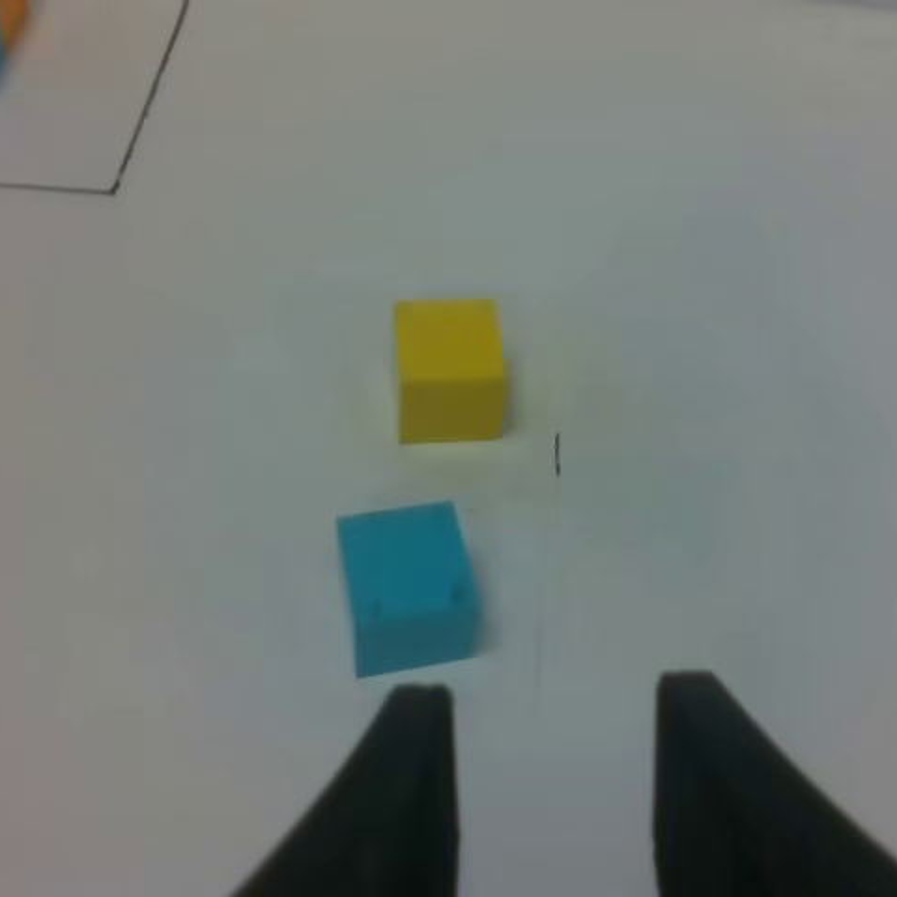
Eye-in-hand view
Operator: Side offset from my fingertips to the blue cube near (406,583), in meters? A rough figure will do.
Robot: From here, 0.03 meters to the left.
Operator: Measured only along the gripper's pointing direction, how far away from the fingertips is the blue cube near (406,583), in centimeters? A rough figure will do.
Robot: 22 centimeters more.
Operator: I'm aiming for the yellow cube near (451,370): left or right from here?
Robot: Left for the yellow cube near (451,370).
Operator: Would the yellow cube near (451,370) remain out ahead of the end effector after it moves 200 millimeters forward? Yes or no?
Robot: Yes.
